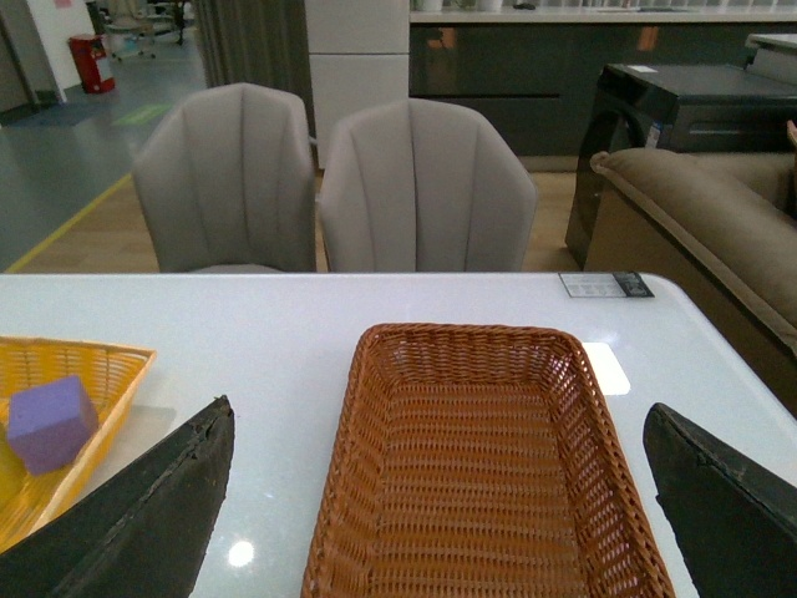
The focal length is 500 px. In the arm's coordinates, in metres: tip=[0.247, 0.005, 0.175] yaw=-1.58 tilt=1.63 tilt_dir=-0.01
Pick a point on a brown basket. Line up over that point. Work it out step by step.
Brown basket: pixel (480, 480)
Where the gripper would land: below the image
Gap right in the image ~ 0.063 m
Gap up in the image ~ 0.275 m
Image right, in the arm's axes = (cos(yaw), sin(yaw)) = (cos(-1.58), sin(-1.58)) = (-0.009, -1.000)
Image up, in the arm's axes = (-sin(yaw), cos(yaw)) = (1.000, -0.009)
Move = gap right * image right + gap up * image up = 0.063 * (-0.009, -1.000) + 0.275 * (1.000, -0.009) = (0.274, -0.065) m
Goal = tip + move = (0.247, 0.005) + (0.274, -0.065) = (0.521, -0.060) m
Distance to move = sqrt(0.274**2 + (-0.065)**2) = 0.282 m
Lined up before the move (within 0.02 m)? 0.282 >= 0.02, so no
